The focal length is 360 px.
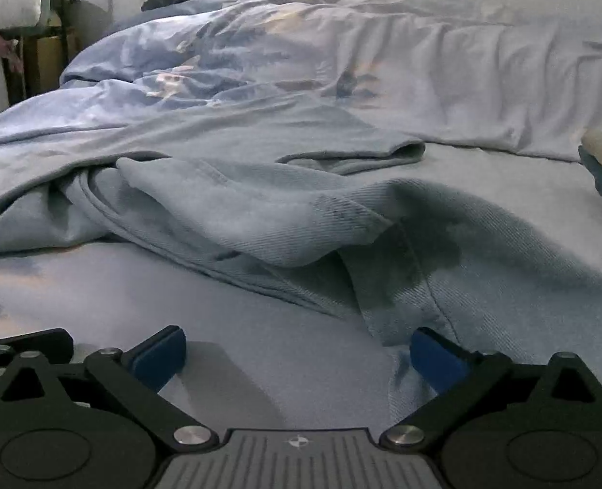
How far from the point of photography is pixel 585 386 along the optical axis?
6.2cm

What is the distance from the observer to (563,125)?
1.656 feet

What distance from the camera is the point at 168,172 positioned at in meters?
0.203

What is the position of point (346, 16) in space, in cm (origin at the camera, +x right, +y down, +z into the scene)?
(10.0, -49.6, 67.2)

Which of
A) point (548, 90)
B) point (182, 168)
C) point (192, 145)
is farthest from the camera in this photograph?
point (548, 90)

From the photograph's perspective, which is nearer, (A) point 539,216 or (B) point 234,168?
(B) point 234,168

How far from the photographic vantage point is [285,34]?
2.174 feet

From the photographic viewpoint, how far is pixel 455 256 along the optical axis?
14.2 cm

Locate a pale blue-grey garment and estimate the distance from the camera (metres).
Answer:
[278, 227], 0.145 metres

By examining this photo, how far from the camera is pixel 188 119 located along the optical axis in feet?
1.445

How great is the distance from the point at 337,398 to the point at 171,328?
7.1 centimetres

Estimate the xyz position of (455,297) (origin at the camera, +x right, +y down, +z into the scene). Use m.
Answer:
(0.064, 0.022, 0.140)

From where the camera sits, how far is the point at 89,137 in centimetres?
46.6

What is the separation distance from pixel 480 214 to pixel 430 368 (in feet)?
0.206

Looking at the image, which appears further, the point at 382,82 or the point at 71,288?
the point at 382,82

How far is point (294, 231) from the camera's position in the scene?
14.2 centimetres

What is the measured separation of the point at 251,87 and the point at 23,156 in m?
0.394

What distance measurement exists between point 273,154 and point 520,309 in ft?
0.893
